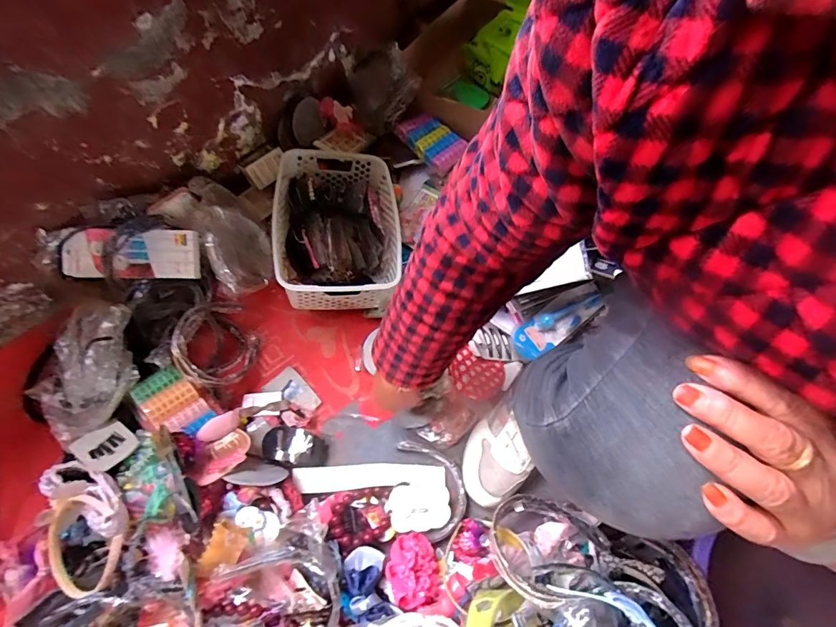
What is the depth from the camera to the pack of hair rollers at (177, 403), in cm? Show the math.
Edge pixels: (140, 424), (203, 395)
Physical size across the line of sight ≈ 10.2 cm
Size in pixels = √((203 − 140)² + (424 − 395)²) = 69 px
Focal length ≈ 420 px
Depth = focal length × physical size / size in pixels = 420 × 10.2 / 69 = 62.1 cm
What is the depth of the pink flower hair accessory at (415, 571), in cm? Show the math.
Edge pixels: (412, 532), (412, 611)
Physical size across the line of sight ≈ 10.3 cm
Size in pixels = 611 − 532 = 79 px
Depth = focal length × physical size / size in pixels = 420 × 10.3 / 79 = 54.8 cm
